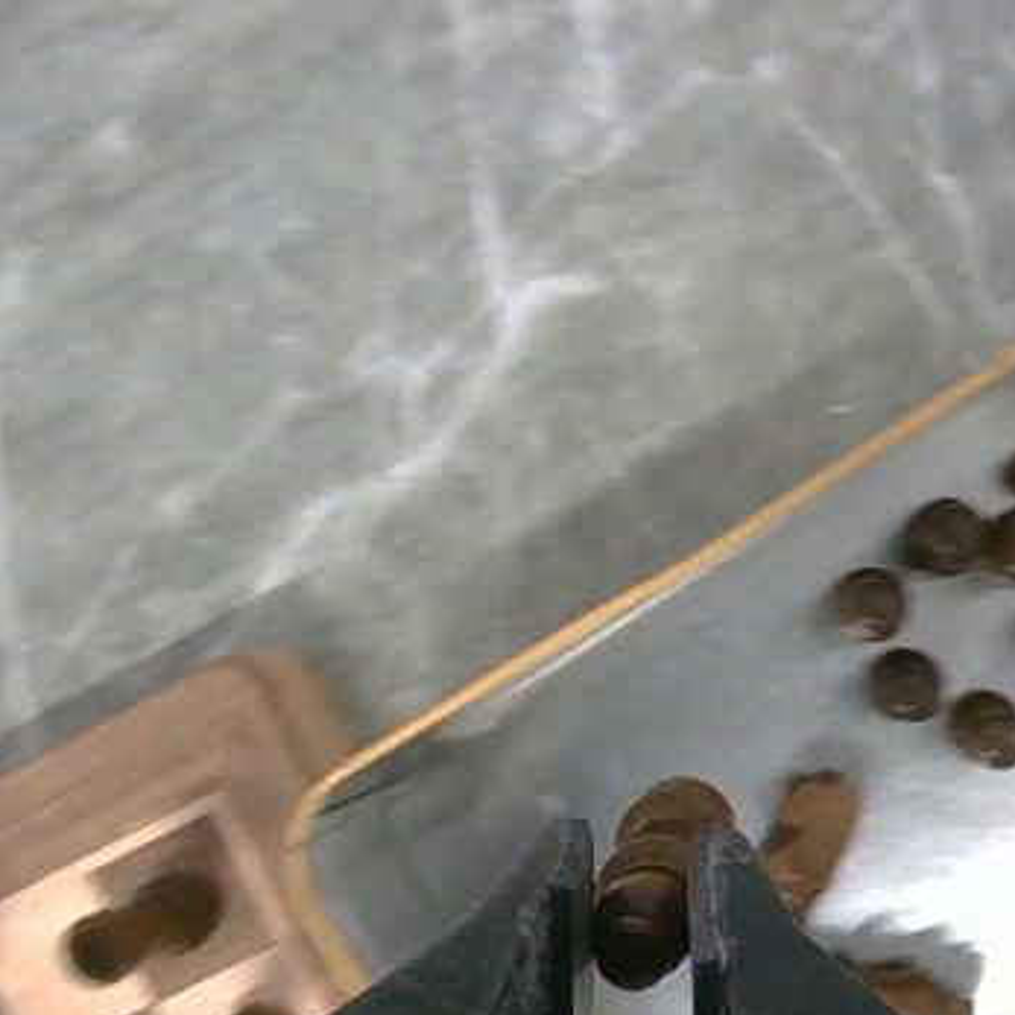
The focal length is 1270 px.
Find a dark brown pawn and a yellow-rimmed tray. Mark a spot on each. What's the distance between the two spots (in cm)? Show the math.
Dark brown pawn: at (162, 922), depth: about 24.3 cm
Yellow-rimmed tray: at (697, 680), depth: about 26.8 cm
Gap across the image: about 11.3 cm
Depth gap = 26.8 - 24.3 = 2.5 cm
Distance = sqrt(gap across the image^2 + depth gap^2) = sqrt(11.3^2 + 2.5^2) = 11.6 cm
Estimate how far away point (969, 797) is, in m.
0.265
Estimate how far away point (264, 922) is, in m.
0.256
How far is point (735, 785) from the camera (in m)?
0.269
